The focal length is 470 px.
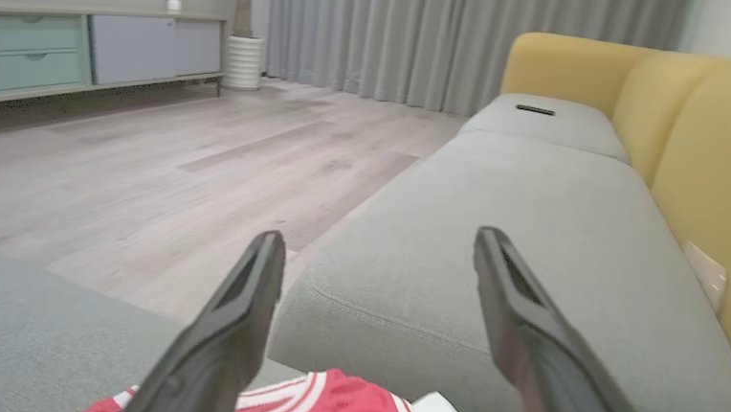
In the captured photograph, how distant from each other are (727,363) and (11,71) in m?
2.398

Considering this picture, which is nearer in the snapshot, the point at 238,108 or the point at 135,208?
the point at 135,208

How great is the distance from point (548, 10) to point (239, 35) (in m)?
2.181

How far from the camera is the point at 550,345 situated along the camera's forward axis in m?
0.075

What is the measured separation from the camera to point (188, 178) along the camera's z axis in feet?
5.735

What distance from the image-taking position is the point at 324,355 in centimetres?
56.3

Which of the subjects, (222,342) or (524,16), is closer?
(222,342)

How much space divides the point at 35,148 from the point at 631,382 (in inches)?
82.38

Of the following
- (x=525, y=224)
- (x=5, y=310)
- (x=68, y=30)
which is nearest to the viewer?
(x=5, y=310)

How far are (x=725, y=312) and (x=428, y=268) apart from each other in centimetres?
45.7

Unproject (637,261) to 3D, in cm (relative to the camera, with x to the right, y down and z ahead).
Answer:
(42.0, 8.5, 71.7)

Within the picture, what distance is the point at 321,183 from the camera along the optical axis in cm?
186.9

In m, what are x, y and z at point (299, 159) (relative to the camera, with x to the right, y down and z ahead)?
(-0.297, -0.207, 2.115)

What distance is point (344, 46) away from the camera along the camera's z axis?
3841 mm

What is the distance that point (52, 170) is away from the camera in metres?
1.650

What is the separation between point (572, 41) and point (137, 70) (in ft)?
7.530

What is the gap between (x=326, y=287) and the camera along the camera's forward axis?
1.928ft

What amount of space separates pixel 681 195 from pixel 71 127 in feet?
7.591

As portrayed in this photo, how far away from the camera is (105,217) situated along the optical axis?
138.0 cm

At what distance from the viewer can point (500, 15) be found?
3.353 meters

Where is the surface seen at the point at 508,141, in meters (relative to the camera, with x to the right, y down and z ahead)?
(0.404, -0.183, 1.327)

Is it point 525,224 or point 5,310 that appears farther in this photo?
point 525,224

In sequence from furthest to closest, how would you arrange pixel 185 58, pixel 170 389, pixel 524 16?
pixel 524 16 > pixel 185 58 > pixel 170 389
